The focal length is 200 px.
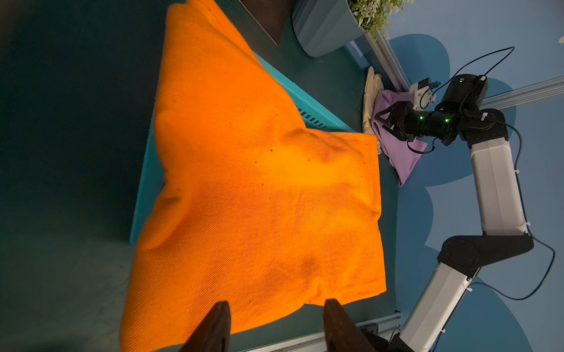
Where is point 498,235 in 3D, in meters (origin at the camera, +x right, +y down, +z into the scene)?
(0.413, 0.092, 0.369)

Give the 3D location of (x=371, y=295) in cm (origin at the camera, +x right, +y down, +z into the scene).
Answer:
(13.7, 15.6, 29.1)

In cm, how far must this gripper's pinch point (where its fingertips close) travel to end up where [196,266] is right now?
8.1

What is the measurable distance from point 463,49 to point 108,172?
85.0 centimetres

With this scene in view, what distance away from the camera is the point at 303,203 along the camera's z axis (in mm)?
247

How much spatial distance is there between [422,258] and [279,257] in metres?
0.752

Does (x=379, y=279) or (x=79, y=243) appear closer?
(x=79, y=243)

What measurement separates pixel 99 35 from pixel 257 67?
7.15 inches

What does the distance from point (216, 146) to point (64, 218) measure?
16.5cm

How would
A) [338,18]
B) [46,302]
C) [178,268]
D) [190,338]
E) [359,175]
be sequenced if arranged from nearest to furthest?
[190,338]
[178,268]
[46,302]
[359,175]
[338,18]

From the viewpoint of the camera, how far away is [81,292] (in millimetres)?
194

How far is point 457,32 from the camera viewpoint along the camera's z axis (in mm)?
519

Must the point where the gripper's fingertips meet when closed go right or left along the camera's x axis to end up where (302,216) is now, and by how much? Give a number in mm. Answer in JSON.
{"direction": "right", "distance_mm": 28}

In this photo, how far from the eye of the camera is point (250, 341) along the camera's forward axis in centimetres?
31.4

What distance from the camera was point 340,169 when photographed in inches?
10.97

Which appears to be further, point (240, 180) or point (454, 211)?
point (454, 211)

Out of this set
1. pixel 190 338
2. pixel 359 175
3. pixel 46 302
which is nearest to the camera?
pixel 190 338

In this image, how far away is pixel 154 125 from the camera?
0.137 meters

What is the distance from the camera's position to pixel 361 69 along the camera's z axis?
591 millimetres

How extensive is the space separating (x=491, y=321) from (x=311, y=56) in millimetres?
871

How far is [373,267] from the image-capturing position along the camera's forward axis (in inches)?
11.80

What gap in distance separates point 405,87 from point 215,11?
26.81 inches

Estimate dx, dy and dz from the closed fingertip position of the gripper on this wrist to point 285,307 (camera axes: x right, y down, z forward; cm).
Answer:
(0.5, 6.3, 9.7)

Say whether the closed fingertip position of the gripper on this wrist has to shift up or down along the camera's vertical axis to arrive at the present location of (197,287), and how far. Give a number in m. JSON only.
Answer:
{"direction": "down", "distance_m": 0.022}

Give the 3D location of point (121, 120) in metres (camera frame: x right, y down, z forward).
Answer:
(-0.177, -0.066, 0.220)

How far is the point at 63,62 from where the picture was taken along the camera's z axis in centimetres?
19.4

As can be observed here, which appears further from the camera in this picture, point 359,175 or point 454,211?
point 454,211
